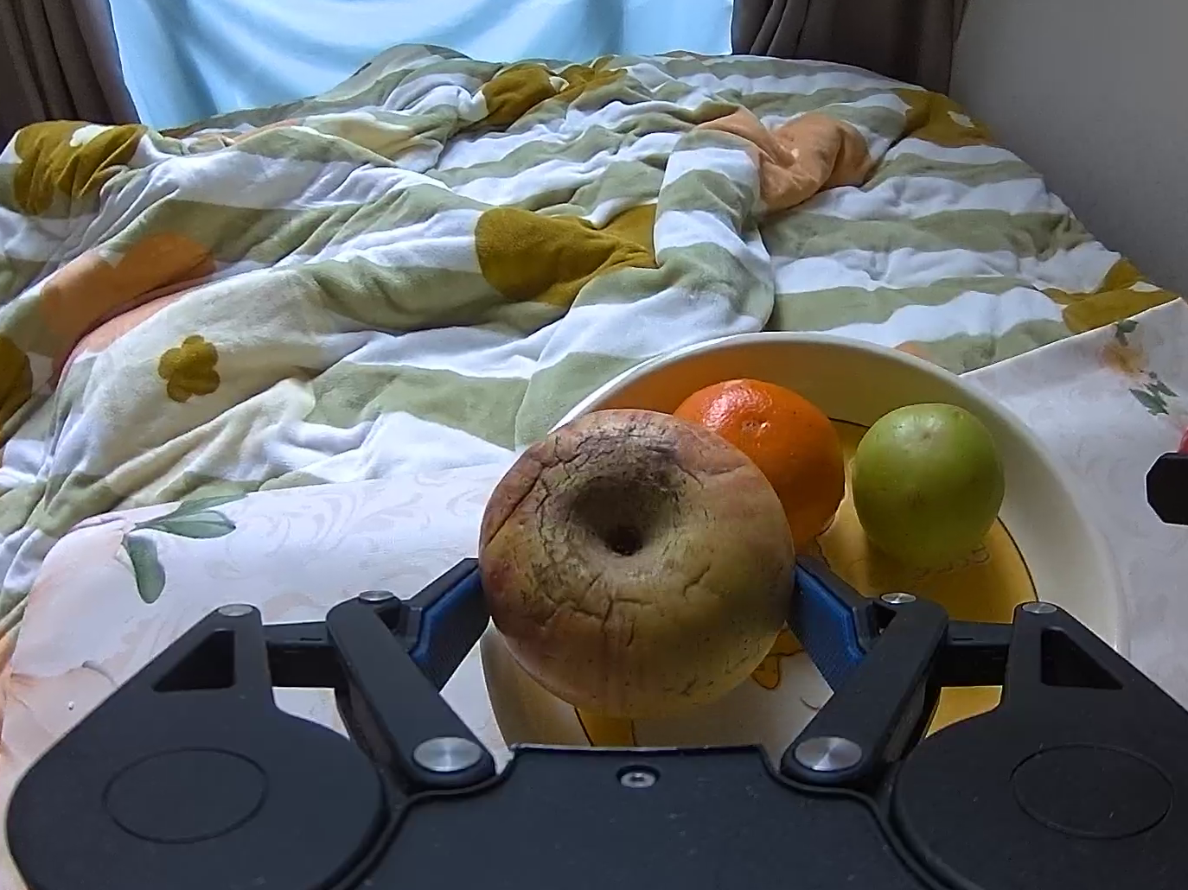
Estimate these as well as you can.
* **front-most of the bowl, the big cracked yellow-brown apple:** The big cracked yellow-brown apple.
